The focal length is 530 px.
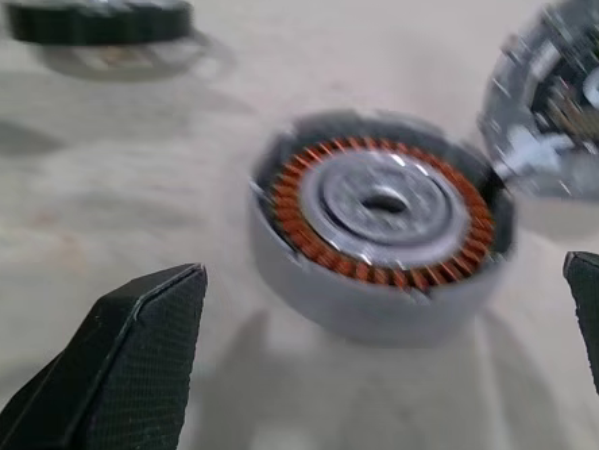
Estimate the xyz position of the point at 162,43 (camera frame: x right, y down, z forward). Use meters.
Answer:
(-0.069, -0.092, 0.280)

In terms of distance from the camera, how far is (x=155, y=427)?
77 millimetres

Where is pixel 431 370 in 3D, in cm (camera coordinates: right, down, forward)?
(3.9, 4.3, 15.3)

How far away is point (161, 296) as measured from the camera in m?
0.082

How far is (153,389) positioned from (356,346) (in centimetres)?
8.9

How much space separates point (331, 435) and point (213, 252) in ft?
0.241

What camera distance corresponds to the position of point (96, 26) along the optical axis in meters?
0.232

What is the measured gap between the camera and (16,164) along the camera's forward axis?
0.209 m

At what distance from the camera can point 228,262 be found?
0.178 meters

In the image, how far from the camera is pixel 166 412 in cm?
8.2

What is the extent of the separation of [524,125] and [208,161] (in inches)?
4.68

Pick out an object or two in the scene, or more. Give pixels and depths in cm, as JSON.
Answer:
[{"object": "spoked rotor", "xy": [100, 18], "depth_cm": 23.1}]

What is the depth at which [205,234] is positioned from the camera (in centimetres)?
18.8

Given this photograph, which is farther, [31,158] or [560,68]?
[31,158]

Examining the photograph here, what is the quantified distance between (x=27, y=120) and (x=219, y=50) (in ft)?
0.328

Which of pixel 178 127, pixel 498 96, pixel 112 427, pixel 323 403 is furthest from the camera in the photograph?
pixel 178 127

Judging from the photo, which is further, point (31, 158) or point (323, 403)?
point (31, 158)

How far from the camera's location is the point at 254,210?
0.171 metres
